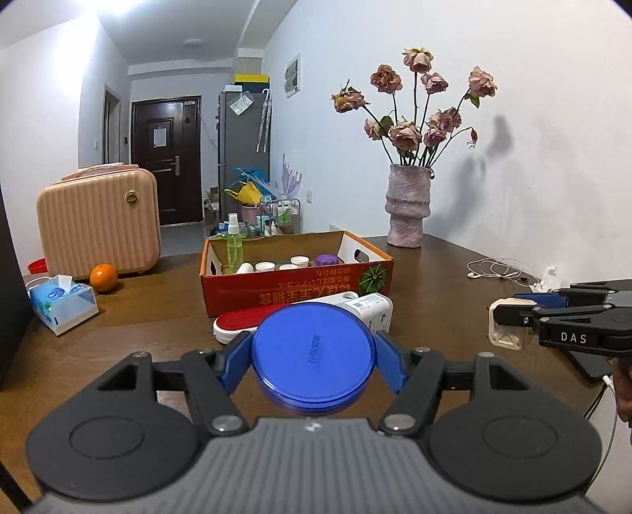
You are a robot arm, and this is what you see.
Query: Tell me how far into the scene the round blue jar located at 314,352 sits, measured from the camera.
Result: 13.4 cm
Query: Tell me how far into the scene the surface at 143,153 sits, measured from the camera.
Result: 396.5 cm
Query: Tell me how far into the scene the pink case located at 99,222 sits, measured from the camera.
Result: 51.2 cm
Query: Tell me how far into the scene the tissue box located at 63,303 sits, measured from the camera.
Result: 35.0 cm
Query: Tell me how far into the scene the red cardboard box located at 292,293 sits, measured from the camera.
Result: 47.2 cm
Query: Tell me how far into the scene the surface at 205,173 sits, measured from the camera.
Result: 449.8 cm
